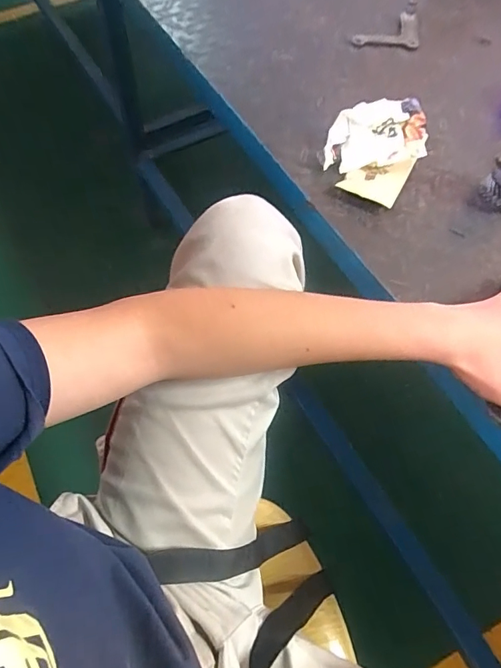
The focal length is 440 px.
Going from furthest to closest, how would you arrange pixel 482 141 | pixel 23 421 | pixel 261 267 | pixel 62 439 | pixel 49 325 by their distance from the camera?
1. pixel 62 439
2. pixel 482 141
3. pixel 261 267
4. pixel 49 325
5. pixel 23 421

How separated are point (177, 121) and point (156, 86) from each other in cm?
11.4

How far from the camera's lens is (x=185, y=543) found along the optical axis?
0.418m

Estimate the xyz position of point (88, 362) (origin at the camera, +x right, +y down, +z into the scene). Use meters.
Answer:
(-0.118, 0.021, 0.304)

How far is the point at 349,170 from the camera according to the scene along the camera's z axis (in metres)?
0.580

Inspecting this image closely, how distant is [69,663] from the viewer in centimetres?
27.0

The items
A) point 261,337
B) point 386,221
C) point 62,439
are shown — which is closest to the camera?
point 261,337

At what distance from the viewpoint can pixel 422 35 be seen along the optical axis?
74.2 cm

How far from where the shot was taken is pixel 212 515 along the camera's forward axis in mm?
426

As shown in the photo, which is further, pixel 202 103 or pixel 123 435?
pixel 202 103

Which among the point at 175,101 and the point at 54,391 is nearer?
the point at 54,391

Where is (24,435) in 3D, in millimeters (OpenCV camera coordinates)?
(-159, 71, 288)

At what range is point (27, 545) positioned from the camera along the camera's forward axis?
279 mm

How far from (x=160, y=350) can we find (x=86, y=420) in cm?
42.2

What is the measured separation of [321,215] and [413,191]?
0.118m

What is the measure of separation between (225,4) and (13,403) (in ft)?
2.674

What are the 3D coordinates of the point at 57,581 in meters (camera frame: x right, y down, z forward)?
(-0.142, 0.182, 0.294)

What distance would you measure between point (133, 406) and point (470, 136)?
55.4cm

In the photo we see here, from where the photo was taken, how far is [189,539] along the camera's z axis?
418 mm

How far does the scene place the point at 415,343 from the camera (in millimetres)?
378

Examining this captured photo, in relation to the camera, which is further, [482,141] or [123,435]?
[482,141]

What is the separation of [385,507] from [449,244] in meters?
0.573

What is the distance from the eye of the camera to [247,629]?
15.68 inches
